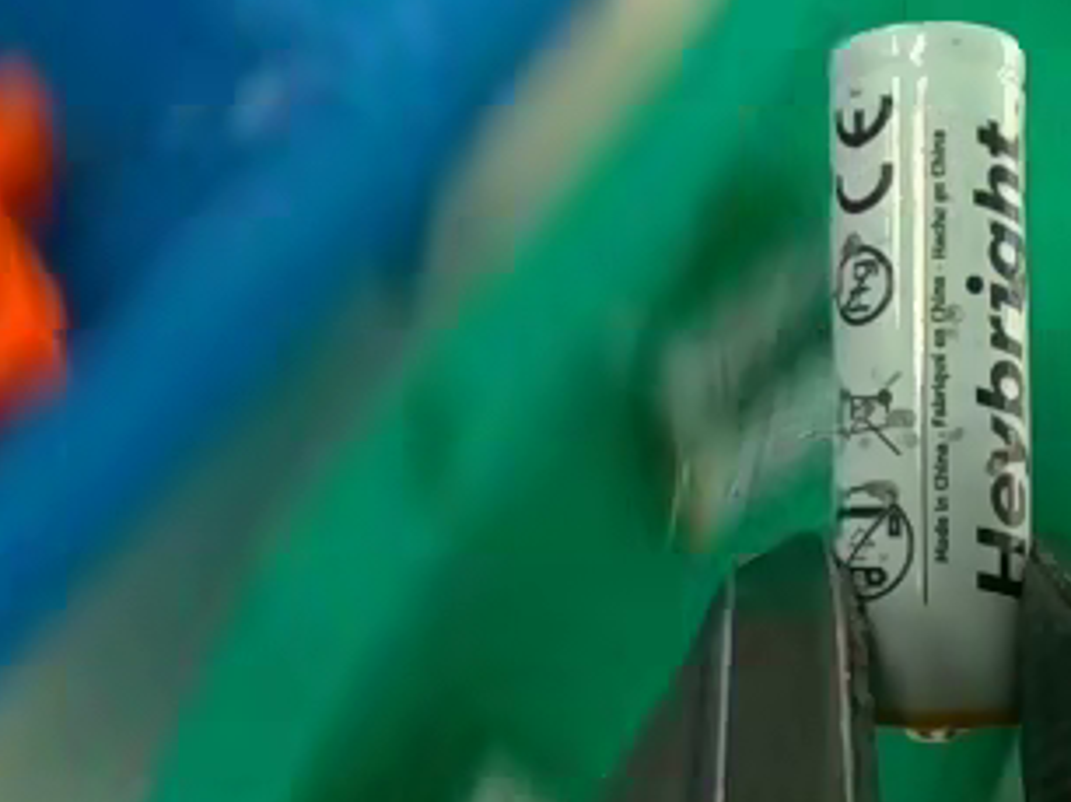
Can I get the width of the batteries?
1.4 cm

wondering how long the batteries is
5.2 cm

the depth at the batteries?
9.7 cm

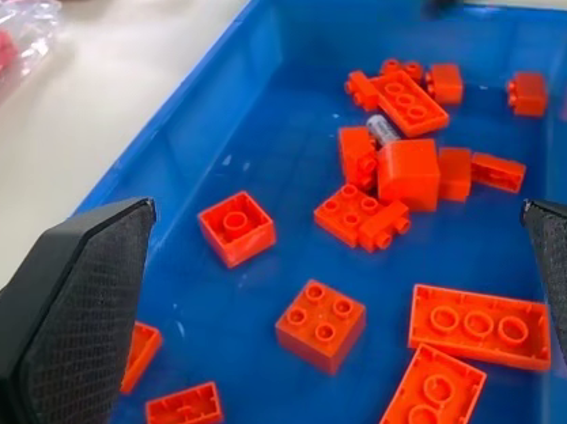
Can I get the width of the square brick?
3.3 cm

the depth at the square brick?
28.0 cm

